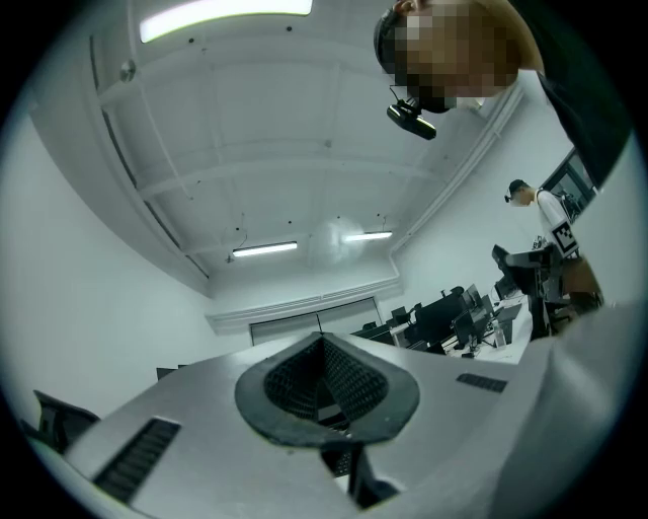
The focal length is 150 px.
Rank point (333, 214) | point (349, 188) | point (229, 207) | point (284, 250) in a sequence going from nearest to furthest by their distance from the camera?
point (229, 207) → point (349, 188) → point (333, 214) → point (284, 250)

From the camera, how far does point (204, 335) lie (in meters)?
2.53

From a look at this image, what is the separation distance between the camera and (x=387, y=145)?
210.0 cm

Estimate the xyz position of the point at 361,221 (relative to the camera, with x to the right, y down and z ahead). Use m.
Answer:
(0.983, -0.924, 3.694)

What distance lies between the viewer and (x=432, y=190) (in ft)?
9.73

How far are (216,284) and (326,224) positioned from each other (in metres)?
3.29

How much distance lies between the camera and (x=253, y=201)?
2432 millimetres

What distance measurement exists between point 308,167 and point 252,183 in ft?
3.02

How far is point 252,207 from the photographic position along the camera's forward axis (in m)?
2.53

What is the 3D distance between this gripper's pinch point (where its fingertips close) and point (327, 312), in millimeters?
4290

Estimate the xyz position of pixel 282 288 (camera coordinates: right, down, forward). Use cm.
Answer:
(-102.5, 77.8, 384.2)

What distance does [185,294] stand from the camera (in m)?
2.34

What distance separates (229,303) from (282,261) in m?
1.81

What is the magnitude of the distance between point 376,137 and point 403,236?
2703 mm

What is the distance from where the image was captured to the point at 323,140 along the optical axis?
73.59 inches

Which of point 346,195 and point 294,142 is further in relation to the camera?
point 346,195

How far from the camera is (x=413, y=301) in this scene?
160.08 inches

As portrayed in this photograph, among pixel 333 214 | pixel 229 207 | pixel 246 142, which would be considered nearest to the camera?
pixel 246 142

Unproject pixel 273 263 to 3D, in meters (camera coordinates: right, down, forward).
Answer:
(-1.346, 0.129, 4.105)

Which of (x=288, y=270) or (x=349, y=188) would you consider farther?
(x=288, y=270)

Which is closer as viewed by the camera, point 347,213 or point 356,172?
point 356,172

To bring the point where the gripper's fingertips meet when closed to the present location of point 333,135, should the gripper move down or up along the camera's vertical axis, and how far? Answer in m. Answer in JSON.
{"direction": "up", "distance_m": 1.812}

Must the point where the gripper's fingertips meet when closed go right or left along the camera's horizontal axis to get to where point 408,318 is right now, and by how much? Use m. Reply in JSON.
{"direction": "right", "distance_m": 1.183}

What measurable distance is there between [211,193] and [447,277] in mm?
5090

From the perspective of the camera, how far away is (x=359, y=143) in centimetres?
201.3

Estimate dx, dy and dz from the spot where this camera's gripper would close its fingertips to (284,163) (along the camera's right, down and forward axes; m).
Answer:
(-0.545, -1.373, 1.786)

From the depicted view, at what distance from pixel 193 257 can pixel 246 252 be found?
1711 millimetres
